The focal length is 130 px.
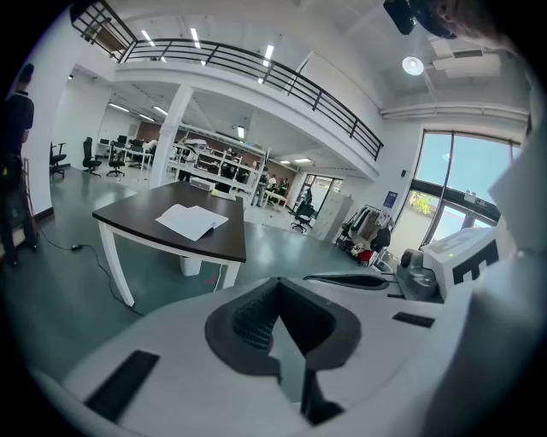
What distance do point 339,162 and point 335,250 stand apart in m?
3.205

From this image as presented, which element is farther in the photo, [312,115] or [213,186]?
[312,115]

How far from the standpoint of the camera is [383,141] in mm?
3279

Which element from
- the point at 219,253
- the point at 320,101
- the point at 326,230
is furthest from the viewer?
the point at 326,230

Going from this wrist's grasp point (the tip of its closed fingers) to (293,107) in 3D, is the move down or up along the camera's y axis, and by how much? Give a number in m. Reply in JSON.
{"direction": "up", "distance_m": 2.388}

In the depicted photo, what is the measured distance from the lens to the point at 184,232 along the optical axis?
54.9cm

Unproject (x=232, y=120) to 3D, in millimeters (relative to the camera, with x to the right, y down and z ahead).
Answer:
(-1582, -3534, 3992)

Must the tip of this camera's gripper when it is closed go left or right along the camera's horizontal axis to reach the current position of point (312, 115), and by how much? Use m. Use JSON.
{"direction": "right", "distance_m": 0.820}

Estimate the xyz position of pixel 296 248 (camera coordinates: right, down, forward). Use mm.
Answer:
(498, 801, 3069)

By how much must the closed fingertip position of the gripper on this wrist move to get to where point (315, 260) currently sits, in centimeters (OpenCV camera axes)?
(92.5, 99.0, 273.0)

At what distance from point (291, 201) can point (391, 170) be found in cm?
431.1

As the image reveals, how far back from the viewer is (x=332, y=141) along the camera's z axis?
2804mm

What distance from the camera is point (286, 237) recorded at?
3487 millimetres

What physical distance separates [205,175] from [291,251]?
2.570 m

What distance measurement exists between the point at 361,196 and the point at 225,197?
4.425 m

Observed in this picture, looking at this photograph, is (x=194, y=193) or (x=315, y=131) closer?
(x=194, y=193)

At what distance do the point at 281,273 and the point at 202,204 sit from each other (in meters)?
1.632

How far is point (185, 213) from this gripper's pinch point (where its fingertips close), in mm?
752

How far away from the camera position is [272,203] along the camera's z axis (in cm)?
624.9

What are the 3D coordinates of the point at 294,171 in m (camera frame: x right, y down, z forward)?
(0.928, -2.202, 6.175)

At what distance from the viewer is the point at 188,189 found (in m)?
1.151

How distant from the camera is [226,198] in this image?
4.462 feet

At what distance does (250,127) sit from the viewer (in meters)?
3.951

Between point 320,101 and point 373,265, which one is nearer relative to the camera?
point 320,101

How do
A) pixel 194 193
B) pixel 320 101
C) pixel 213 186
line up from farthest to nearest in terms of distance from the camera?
pixel 320 101
pixel 213 186
pixel 194 193

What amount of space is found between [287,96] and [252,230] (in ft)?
10.397

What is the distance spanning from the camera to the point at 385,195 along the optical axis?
10.410 feet
